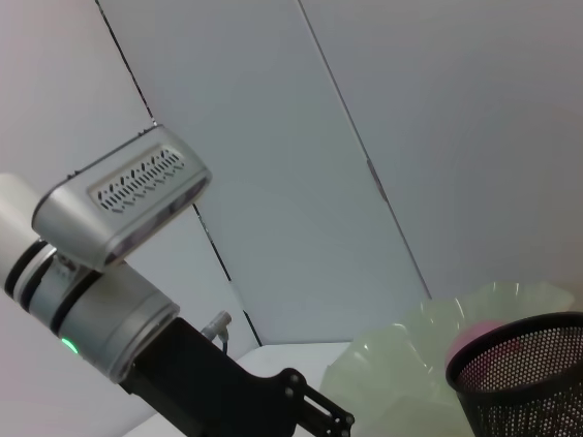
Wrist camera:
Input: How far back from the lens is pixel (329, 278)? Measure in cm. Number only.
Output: 76.7
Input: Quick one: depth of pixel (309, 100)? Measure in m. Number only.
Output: 0.661
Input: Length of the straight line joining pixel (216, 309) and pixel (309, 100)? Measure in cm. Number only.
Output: 41.4
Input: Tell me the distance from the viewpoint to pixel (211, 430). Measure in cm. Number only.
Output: 33.7
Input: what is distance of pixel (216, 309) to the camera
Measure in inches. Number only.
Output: 37.5
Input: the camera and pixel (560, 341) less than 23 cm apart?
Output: no
